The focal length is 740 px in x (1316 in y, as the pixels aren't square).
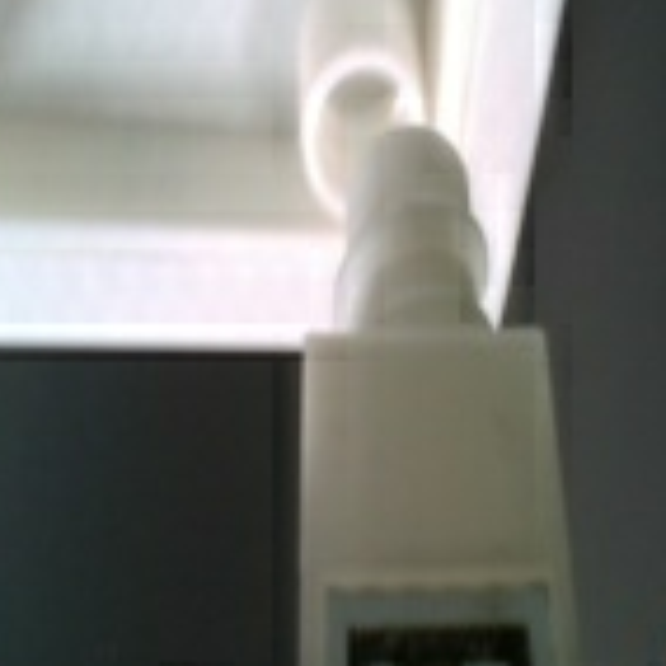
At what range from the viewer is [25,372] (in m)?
0.260

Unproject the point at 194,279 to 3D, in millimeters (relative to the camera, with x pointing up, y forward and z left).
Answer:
(8, 208, 38)

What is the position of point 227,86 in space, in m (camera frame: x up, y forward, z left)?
(0.039, 0.212, 0.029)

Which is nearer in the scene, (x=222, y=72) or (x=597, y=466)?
(x=222, y=72)

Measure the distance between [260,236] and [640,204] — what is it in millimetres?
130

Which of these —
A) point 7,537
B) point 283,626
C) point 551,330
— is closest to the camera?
point 551,330

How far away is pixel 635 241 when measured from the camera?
25.0cm

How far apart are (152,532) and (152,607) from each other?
3.1 cm

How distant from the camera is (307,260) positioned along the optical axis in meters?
0.207

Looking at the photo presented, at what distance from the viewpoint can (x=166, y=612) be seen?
0.326 meters

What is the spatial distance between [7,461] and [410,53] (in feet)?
0.579

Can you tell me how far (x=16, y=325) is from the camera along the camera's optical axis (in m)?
0.211

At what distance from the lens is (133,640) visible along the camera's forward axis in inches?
13.13

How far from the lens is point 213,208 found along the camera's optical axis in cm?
19.9

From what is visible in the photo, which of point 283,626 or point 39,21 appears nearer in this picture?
point 39,21

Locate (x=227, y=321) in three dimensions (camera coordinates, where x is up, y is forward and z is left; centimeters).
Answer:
(0.2, 21.5, 3.0)

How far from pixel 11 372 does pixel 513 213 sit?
0.556 feet

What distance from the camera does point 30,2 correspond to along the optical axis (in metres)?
0.199

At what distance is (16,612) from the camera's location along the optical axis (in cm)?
31.8

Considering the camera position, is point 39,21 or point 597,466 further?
point 597,466

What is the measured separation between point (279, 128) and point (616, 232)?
11.9 centimetres

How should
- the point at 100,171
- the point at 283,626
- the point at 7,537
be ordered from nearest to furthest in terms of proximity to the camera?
the point at 100,171 < the point at 7,537 < the point at 283,626

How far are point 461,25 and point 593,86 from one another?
0.062 m
